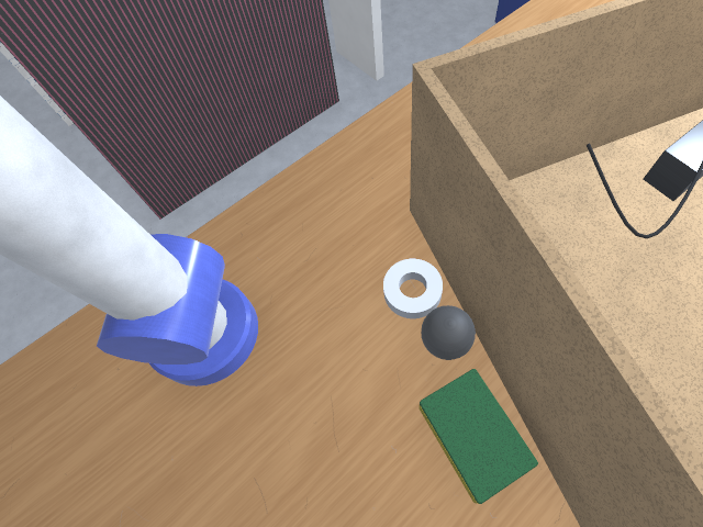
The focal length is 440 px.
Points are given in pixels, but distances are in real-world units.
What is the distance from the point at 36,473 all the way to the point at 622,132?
2.588 feet

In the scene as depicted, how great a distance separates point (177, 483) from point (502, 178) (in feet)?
1.364

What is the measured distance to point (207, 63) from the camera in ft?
4.439

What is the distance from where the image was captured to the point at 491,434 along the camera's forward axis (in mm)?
402

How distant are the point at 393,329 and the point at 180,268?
0.752 feet

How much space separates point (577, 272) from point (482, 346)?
148mm

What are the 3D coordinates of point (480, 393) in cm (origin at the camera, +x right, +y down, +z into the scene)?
(12.7, 12.8, 41.9)

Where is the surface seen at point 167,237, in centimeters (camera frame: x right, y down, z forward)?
(-16.3, -2.3, 41.0)

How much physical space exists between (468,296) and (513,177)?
20.4 centimetres

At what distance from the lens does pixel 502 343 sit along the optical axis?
40.7cm

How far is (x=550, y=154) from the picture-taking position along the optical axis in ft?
1.797

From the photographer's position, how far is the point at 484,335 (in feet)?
1.478

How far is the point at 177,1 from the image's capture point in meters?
1.188

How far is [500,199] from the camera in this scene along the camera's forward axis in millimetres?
303

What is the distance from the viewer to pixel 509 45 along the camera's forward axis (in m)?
0.373

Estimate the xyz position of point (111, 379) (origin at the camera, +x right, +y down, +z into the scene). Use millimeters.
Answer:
(-259, 127, 503)

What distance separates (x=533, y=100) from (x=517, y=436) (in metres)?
0.339

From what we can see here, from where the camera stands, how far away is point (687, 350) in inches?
17.33

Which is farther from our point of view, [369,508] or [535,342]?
[369,508]
